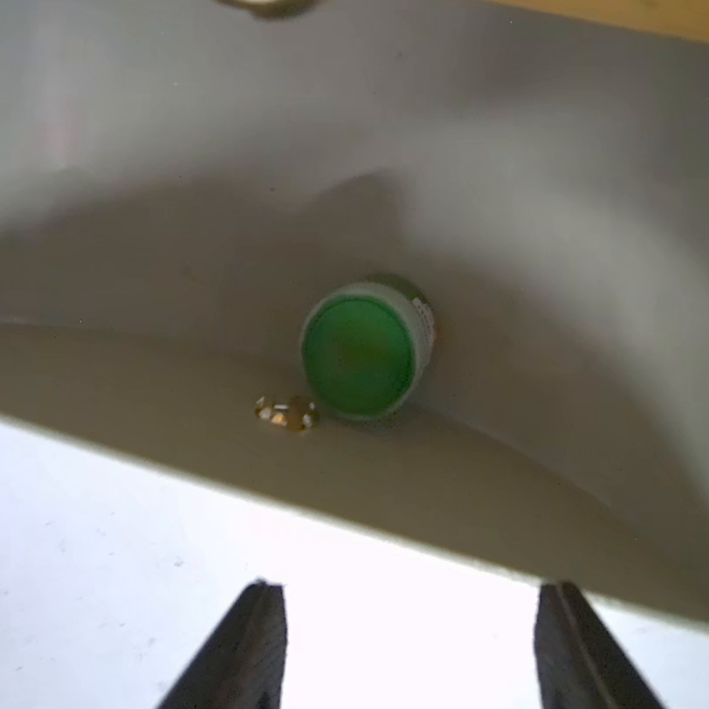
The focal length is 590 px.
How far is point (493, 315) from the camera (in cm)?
18.3
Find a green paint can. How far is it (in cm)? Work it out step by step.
Pixel: (369, 328)
Edge pixels: (349, 284), (392, 412)
Span in the image = sqrt((392 - 349)^2 + (412 - 284)^2) = 135 px
Actual span: about 3.3 cm
Distance from the camera = focal length * actual span / span in the image = 590 * 3.3 / 135 = 14.4 cm
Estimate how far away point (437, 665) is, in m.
0.222
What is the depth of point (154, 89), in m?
0.183
